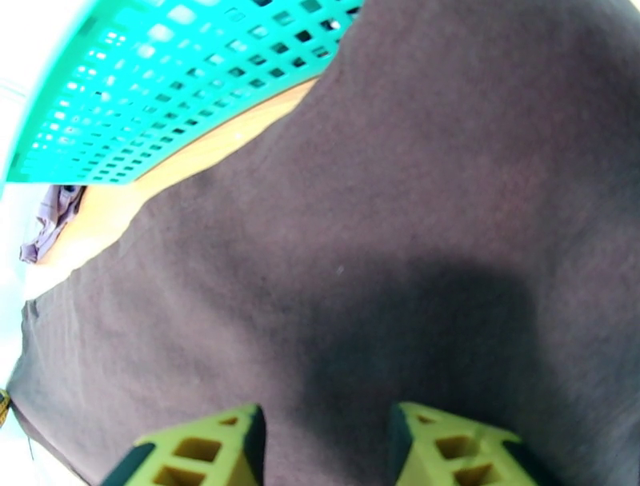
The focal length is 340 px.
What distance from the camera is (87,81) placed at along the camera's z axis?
3.39 inches

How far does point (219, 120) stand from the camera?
0.508ft

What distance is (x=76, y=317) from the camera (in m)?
0.227

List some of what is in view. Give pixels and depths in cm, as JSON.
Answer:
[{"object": "trousers", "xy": [360, 239], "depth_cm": 11.0}, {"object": "basket", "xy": [175, 72], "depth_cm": 10.4}]

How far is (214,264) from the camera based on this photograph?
5.47 inches

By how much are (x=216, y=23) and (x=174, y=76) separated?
32 mm

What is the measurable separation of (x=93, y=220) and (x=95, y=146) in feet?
0.456

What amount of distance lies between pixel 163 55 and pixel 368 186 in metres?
0.088

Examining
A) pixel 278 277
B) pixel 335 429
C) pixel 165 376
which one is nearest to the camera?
pixel 335 429

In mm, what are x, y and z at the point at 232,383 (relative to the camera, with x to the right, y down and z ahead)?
(-38, 52, 123)

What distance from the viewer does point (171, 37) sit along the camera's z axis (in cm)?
8.4

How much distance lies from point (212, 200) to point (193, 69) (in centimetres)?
6.3

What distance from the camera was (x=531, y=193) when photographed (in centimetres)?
8.3

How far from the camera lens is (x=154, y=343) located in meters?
0.158

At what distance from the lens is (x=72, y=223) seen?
277mm

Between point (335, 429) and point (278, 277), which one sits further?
point (278, 277)

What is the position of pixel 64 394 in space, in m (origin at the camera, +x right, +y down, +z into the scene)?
(-0.277, 0.150, 0.237)

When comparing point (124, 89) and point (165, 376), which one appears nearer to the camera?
point (124, 89)
